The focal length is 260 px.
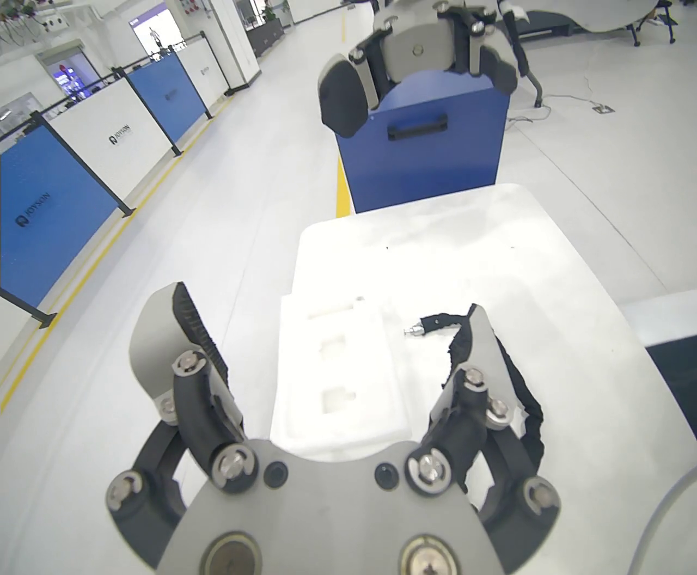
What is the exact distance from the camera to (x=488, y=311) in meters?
0.465

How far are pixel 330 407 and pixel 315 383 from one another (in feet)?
0.152

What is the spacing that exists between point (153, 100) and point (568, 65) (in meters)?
4.933

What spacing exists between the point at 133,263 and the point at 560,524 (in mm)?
2795

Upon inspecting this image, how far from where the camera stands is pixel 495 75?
0.535 feet

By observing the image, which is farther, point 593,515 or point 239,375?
point 239,375

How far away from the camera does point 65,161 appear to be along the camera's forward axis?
7.525ft

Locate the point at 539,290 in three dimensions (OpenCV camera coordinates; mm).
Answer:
(375, -3, 460)

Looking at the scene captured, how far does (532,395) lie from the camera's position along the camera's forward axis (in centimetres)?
36.5

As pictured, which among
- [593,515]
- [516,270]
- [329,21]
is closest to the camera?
[593,515]

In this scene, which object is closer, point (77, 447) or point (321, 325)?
point (321, 325)

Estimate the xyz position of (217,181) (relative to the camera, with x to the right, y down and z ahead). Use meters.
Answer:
(-1.225, -1.163, 2.702)

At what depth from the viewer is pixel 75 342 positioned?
1752 mm

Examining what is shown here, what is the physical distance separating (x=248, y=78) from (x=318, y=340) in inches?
260.96

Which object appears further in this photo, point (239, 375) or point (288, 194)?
point (288, 194)

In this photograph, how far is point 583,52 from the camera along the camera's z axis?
2445 millimetres

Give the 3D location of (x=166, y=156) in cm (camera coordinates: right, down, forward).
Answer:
(-243.4, -197.7, 365.7)

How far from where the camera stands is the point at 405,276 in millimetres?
565

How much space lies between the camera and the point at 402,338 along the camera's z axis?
479 millimetres

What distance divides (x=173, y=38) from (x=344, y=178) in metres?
5.309

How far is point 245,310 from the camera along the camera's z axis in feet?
4.889

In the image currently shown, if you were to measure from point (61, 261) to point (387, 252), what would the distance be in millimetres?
3148

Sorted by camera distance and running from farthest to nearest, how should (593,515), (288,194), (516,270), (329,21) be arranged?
1. (329,21)
2. (288,194)
3. (516,270)
4. (593,515)
